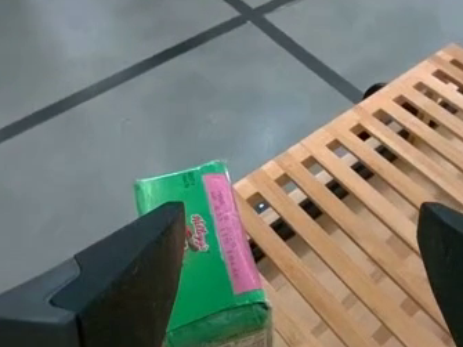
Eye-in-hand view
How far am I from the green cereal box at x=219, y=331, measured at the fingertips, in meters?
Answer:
0.075 m.
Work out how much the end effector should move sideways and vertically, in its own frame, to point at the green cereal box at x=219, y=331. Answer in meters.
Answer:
Left 0.027 m / down 0.062 m.
